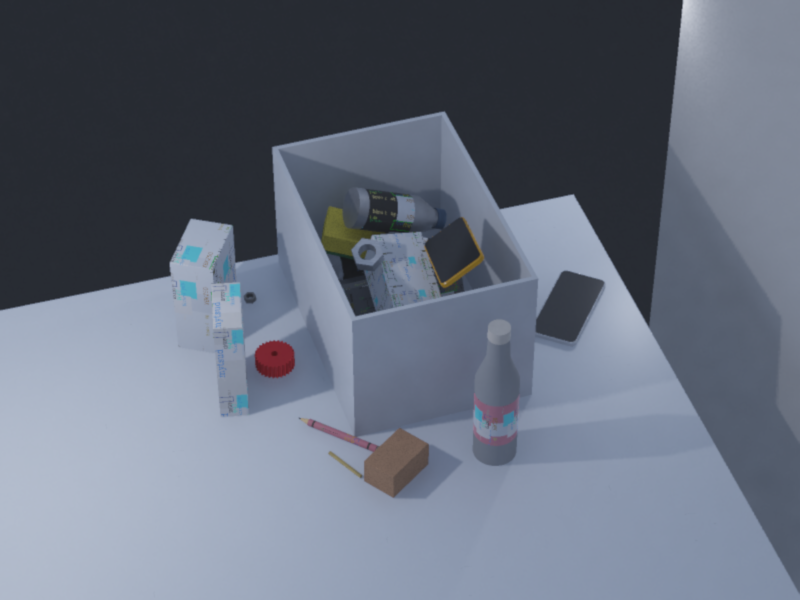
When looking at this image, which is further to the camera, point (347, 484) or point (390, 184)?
point (390, 184)

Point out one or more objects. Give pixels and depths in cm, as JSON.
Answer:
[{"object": "phone", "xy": [568, 308], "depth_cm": 314.5}]

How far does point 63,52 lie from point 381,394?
2.391 m

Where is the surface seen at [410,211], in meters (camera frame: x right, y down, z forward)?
(0.015, -0.127, 3.094)

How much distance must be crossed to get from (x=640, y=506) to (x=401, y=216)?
1.802ft

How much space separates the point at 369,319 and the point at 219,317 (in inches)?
8.43

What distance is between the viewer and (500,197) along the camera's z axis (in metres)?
4.691

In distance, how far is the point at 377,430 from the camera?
297.4 cm

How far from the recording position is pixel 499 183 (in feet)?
15.503

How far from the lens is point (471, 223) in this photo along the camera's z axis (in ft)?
10.204

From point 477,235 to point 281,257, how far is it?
0.308 meters

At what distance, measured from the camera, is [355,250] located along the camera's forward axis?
2.980 meters

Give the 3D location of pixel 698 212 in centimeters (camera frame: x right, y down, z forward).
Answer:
(45.4, -13.3, 328.6)

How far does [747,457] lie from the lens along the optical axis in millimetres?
3296

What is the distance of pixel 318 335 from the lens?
120.42 inches

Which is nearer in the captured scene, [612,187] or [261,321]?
[261,321]

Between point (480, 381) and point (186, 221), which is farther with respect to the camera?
point (186, 221)

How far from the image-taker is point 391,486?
9.424ft
